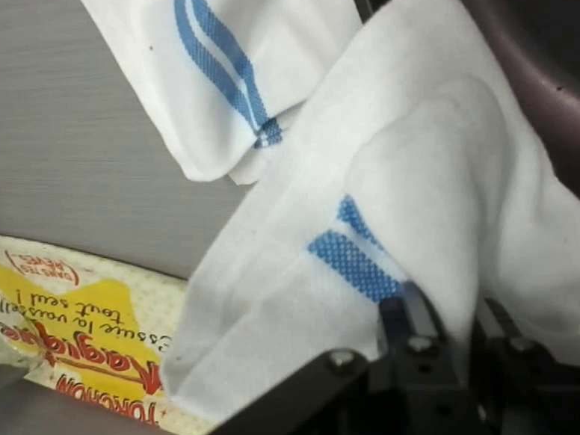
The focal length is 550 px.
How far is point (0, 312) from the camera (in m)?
0.684
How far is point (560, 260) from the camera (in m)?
0.173
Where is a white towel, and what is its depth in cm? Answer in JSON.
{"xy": [409, 192], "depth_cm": 15.2}
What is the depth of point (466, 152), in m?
0.155
